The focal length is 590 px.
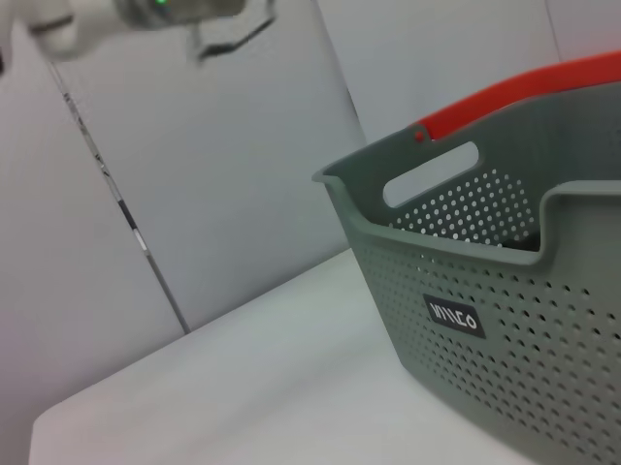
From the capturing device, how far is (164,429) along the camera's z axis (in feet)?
2.022

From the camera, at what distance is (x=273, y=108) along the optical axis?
0.869 metres

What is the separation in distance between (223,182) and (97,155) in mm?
174

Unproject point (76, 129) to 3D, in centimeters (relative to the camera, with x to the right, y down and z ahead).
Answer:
(-31.5, -14.0, 77.9)

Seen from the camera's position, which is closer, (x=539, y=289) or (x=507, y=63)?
(x=539, y=289)

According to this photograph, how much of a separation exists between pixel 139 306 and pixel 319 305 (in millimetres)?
273

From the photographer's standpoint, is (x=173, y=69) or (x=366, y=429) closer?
(x=366, y=429)

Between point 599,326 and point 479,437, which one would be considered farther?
point 479,437

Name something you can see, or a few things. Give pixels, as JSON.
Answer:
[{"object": "white arm segment", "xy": [146, 15]}]

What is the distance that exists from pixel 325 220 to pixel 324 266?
8.0 cm

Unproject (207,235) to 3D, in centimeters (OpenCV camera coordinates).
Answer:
(-16.1, 0.1, 86.6)

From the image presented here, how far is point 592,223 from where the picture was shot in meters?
0.232

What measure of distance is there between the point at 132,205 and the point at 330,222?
0.301 m

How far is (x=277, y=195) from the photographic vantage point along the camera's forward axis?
2.934 ft

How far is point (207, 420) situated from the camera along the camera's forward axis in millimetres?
595

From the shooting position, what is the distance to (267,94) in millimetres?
862

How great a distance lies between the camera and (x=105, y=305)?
2.728ft

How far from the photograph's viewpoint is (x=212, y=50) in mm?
823
